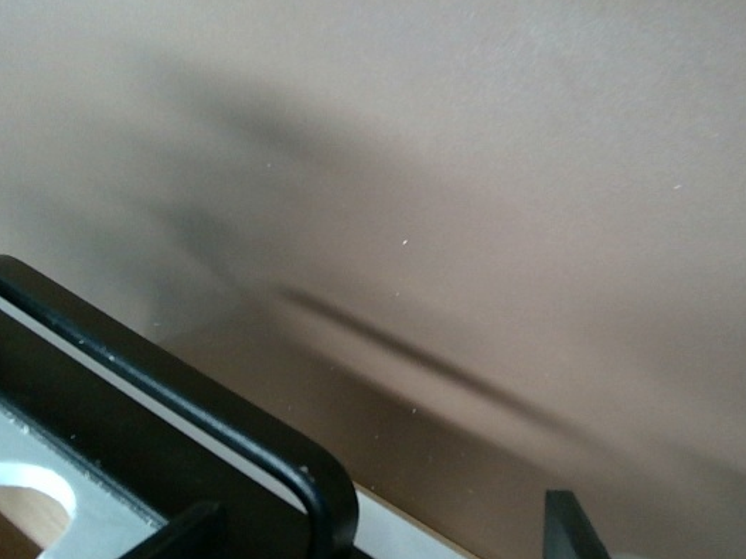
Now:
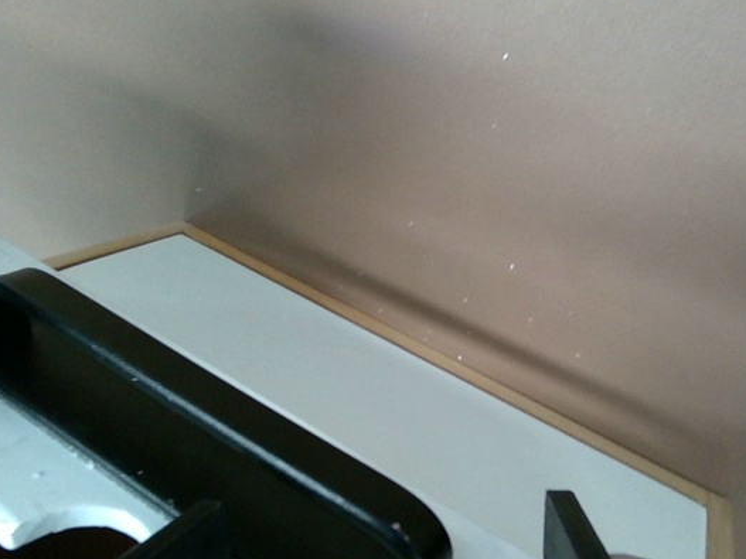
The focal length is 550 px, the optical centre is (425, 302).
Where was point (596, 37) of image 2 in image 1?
[473, 236]
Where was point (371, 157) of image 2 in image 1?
[302, 311]
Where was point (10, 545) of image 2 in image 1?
out of view
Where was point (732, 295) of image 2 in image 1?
[589, 447]
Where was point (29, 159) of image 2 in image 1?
hidden
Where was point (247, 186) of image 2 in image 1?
[199, 325]
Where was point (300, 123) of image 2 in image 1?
[246, 278]
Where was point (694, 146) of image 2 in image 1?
[550, 325]
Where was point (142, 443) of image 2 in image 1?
moved
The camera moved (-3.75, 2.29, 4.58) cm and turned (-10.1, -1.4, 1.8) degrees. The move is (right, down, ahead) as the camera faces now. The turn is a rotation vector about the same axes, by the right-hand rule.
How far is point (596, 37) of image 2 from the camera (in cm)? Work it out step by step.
In image 1: (473, 236)
Lens distortion: small
Without the rotation = (473, 236) rotated by (10.1, 1.4, -1.8) degrees = (485, 132)
Parallax in x = 485 - 596 = -111 px
Pixels from centre = 485 - 425 = 60 px
Depth = (focal length · move right - pixels from centre · move ahead) / parallax = (550 · (-3.75) - 60 · 4.58) / (-111) = (-2062.5 - 274.8) / (-111) = -2337.3 / (-111) = 21.1 cm
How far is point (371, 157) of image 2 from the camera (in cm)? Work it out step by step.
In image 1: (302, 311)
Lens distortion: small
Without the rotation = (302, 311) rotated by (10.1, 1.4, -1.8) degrees = (313, 217)
Parallax in y = 217 - 157 = 60 px
Pixels from centre = 217 - 302 = -85 px
Depth = (focal length · move down - pixels from centre · move ahead) / parallax = (550 · 2.29 - (-85) · 4.58) / 60 = (1259.5 - (-389.3)) / 60 = 1648.8 / 60 = 27.5 cm
